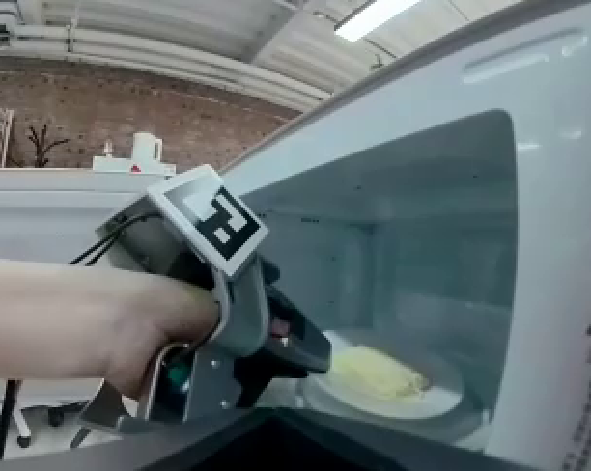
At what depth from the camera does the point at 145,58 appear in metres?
1.716

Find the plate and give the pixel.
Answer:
(435, 402)

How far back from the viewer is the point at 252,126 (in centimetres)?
240.6

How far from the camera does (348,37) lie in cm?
162.0

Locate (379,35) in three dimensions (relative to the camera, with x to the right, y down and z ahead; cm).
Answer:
(63.5, -149.5, 195.9)

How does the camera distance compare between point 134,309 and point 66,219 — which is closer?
point 134,309

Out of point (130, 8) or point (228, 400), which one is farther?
point (130, 8)

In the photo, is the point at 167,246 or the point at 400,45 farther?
the point at 400,45

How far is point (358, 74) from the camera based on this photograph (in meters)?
2.478

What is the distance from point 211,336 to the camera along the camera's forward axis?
14.9cm

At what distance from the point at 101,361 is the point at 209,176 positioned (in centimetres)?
13.4

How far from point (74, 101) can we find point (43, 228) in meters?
2.180

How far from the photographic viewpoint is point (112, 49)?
1.581m

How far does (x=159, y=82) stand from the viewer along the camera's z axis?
1.981m

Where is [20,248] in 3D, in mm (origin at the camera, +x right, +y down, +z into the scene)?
(-237, 5, 192)

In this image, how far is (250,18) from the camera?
1.843 m

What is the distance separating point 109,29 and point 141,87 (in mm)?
562

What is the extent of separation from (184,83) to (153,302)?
2.432 m
